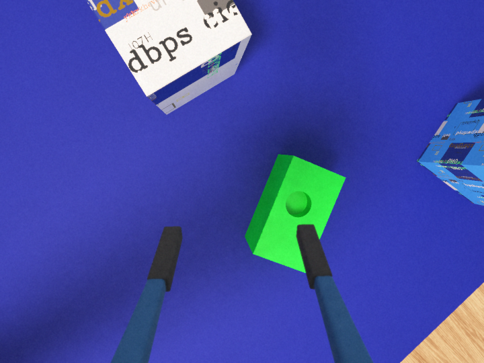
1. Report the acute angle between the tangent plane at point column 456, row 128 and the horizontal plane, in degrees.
90
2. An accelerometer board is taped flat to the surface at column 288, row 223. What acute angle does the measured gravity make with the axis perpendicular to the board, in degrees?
0
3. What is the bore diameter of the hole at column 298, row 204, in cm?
3
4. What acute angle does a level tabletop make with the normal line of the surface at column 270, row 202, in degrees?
1
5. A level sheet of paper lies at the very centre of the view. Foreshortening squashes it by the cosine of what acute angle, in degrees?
9
